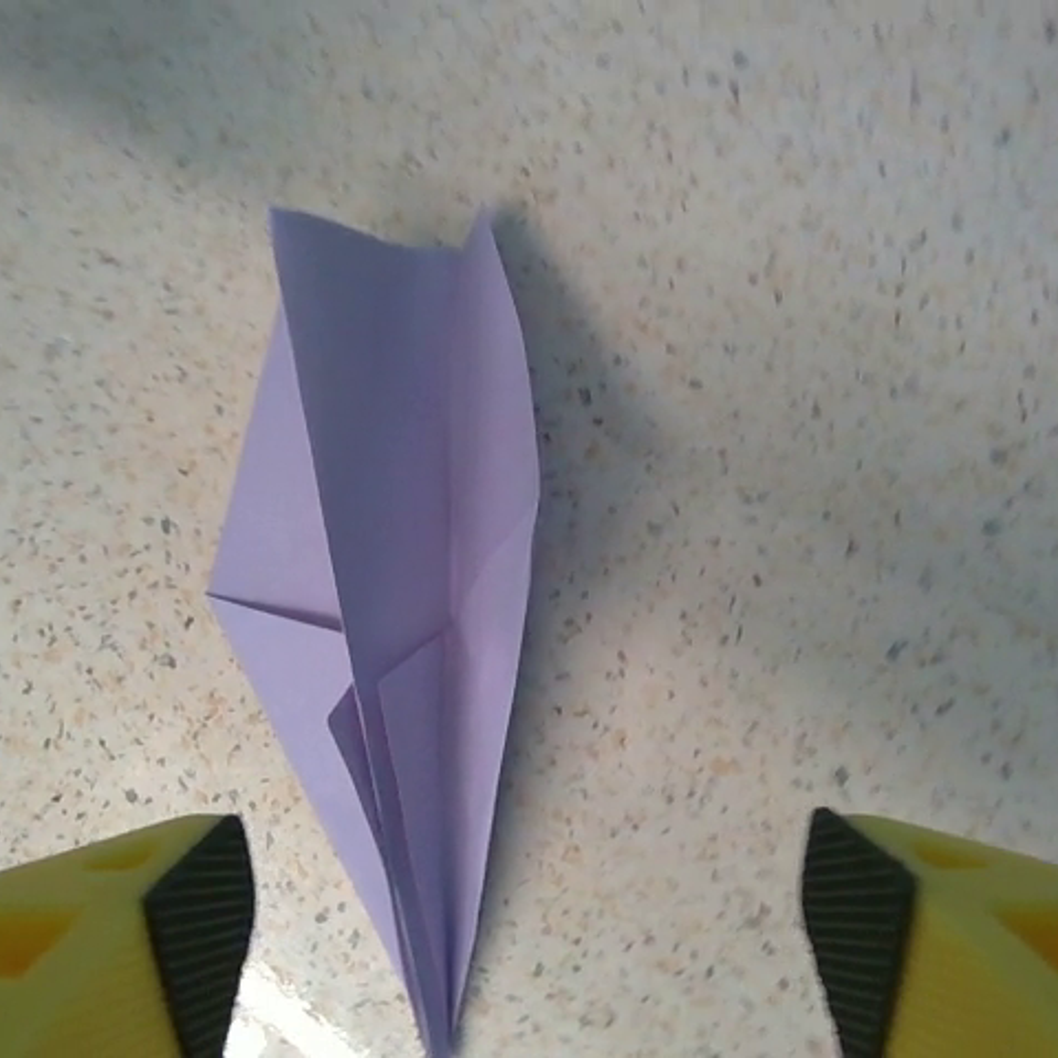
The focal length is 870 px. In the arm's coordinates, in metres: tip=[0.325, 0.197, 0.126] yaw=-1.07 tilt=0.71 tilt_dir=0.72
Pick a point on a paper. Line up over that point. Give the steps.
Paper: pixel (369, 589)
Spot straight below the gripper: (618, 791)
Offset right in the picture ≈ -0.053 m
Offset up in the picture ≈ 0.046 m
Picture right, in the arm's axes = (cos(yaw), sin(yaw)) = (cos(-1.07), sin(-1.07)) = (0.480, -0.877)
Picture up, in the arm's axes = (-sin(yaw), cos(yaw)) = (0.877, 0.480)
Move = offset right * picture right + offset up * picture up = -0.053 * (0.480, -0.877) + 0.046 * (0.877, 0.480) = (0.015, 0.069) m
Target = tip + move = (0.325, 0.197) + (0.015, 0.069) = (0.340, 0.266) m
Distance to move = sqrt(0.015^2 + 0.069^2) = 0.071 m
Lined up before the move (within 0.02 m)? 0.071 >= 0.02, so no
